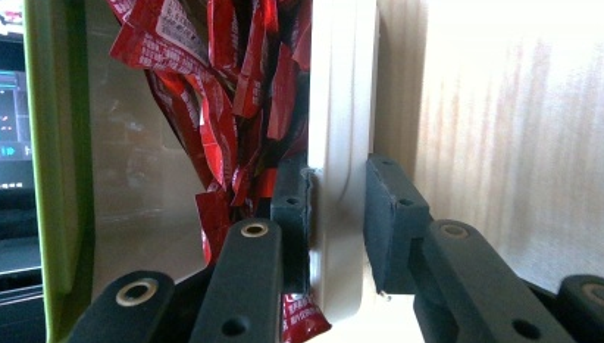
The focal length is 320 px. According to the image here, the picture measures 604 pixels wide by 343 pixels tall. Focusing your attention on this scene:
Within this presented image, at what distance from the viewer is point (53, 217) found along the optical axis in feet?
0.319

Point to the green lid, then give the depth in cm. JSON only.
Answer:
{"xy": [58, 142], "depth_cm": 8.3}

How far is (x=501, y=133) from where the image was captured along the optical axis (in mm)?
109

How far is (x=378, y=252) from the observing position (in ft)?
0.273

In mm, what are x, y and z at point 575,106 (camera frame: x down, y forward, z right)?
(-19, 91, 79)

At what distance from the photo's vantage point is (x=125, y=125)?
0.615 ft

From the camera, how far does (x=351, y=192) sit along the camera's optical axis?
9.5 centimetres

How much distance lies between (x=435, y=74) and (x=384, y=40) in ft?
0.116

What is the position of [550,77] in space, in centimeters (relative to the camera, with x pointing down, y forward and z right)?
(-2.9, 9.6, 7.6)

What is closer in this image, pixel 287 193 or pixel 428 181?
pixel 287 193

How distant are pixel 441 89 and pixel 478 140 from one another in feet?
0.086

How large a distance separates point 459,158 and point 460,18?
53 millimetres

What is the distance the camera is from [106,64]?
17.8 cm

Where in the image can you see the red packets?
[250, 80]

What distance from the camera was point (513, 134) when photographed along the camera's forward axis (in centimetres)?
10.5

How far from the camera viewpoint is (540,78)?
98 mm

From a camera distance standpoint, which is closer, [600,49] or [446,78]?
[600,49]

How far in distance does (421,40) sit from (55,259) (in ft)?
0.512

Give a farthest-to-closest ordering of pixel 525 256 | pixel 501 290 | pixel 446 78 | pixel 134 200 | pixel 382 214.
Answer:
pixel 134 200 > pixel 446 78 > pixel 525 256 > pixel 382 214 > pixel 501 290
